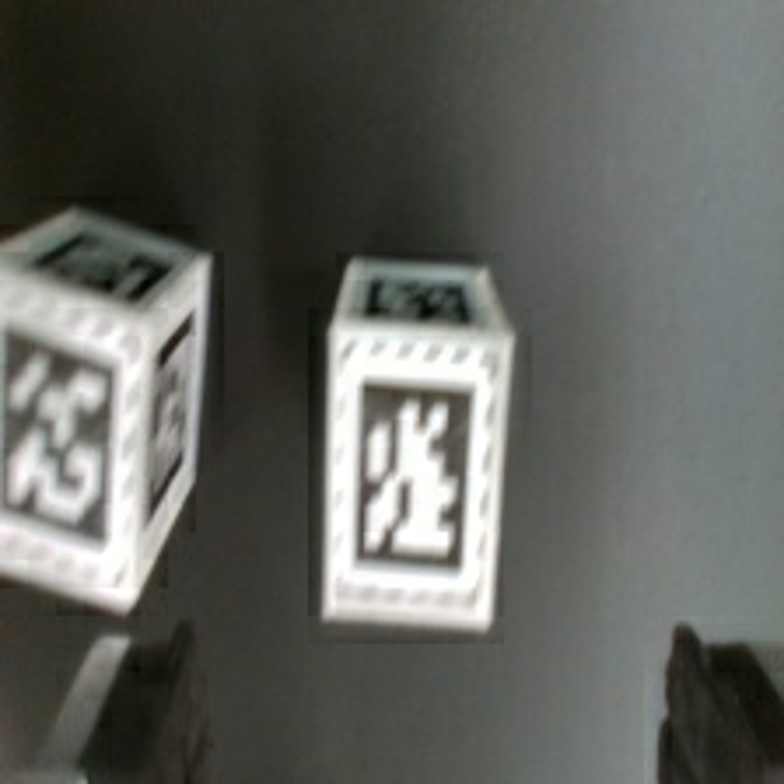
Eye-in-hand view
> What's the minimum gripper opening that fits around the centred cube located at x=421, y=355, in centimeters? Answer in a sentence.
Edge to edge, the centred cube located at x=421, y=355 spans 3.1 cm.
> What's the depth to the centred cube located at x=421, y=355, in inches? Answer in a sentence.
The range from the camera to the centred cube located at x=421, y=355 is 3.8 in.
